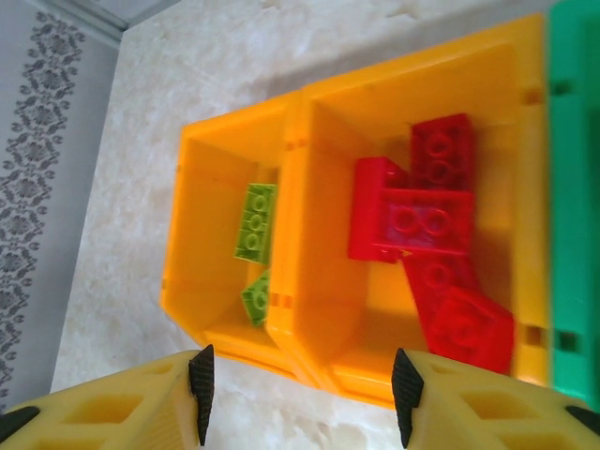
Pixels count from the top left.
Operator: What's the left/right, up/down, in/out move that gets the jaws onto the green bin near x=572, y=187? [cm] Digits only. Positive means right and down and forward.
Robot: 9.3, -3.1, 5.0
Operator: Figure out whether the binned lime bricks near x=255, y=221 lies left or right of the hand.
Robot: left
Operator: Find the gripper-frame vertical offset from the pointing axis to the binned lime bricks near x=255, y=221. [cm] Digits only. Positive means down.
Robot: 5.5
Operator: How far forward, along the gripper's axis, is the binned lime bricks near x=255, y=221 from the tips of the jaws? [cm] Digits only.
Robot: 21.0
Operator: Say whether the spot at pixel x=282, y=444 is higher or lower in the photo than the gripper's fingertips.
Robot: lower
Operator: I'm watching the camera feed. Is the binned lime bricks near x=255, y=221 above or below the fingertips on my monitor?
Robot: above
